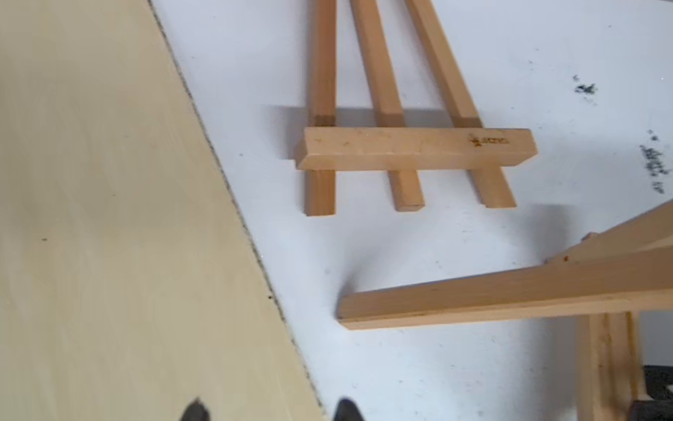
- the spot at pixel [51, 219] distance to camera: 0.287m
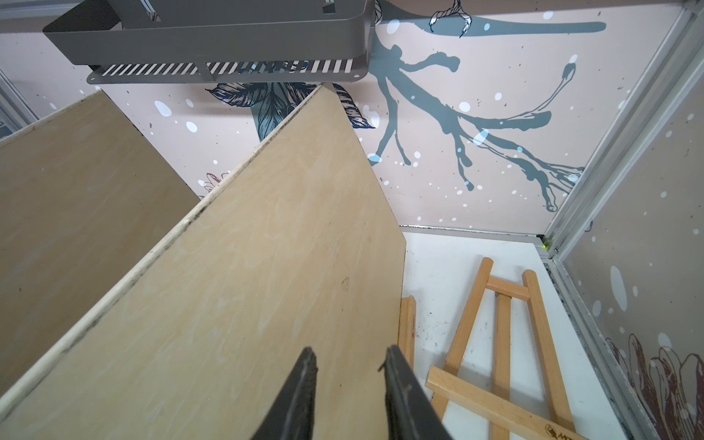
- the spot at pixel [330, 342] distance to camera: 0.216m
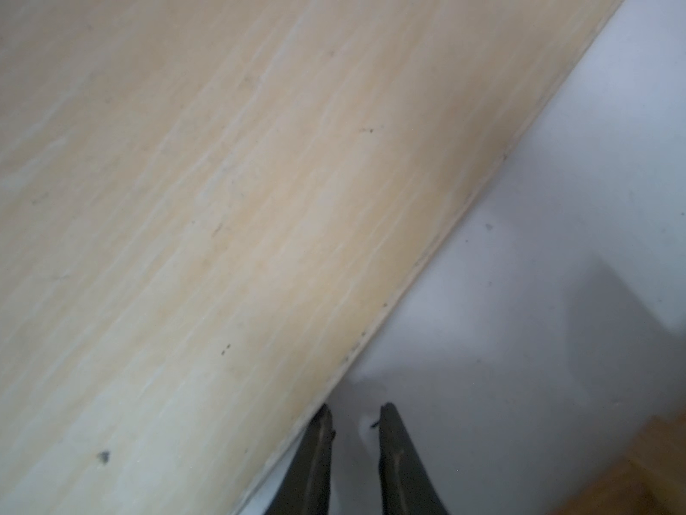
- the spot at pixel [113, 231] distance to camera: 0.093m
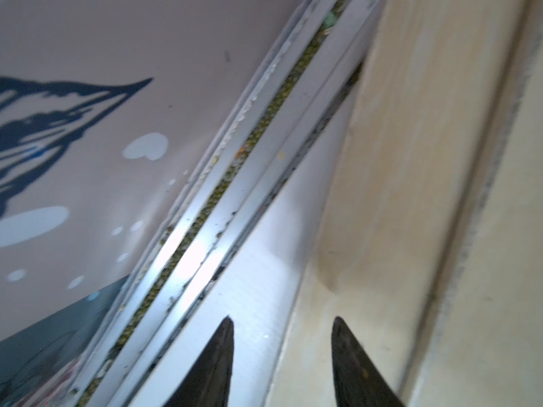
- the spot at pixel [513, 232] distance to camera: 0.088m
